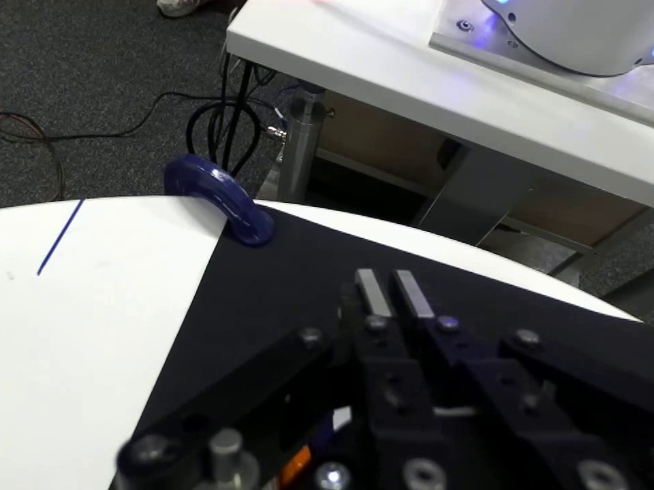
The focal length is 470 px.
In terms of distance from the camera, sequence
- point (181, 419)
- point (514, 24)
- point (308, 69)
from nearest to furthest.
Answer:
point (181, 419) → point (308, 69) → point (514, 24)

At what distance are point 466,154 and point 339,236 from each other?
231 mm

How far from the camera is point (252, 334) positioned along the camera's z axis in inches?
11.99

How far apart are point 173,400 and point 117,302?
0.249 ft

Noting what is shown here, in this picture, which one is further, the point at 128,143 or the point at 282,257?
the point at 128,143

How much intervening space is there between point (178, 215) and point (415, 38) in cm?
28.2

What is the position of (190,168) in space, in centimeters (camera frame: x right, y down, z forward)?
(-9.7, -5.4, 32.4)

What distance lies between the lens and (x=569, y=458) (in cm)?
7.5

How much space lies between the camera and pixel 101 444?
0.257 meters

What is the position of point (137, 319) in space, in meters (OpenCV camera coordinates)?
(-0.124, 0.049, 0.296)

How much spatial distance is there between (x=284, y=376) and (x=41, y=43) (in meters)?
1.642

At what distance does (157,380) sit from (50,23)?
1561 millimetres

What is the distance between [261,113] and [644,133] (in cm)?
106.8

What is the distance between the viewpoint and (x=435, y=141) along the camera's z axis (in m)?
0.671

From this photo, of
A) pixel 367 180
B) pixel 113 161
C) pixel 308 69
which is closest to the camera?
pixel 308 69

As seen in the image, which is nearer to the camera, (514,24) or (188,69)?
(514,24)

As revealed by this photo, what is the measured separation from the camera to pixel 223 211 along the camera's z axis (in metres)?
0.337

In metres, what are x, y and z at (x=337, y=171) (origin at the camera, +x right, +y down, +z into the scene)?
(0.018, -0.133, 0.842)

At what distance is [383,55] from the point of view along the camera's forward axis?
0.427 meters

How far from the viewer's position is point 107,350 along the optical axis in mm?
283

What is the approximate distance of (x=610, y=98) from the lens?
1.447 feet

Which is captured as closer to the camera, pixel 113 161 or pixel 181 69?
pixel 113 161

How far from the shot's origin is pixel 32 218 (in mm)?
316
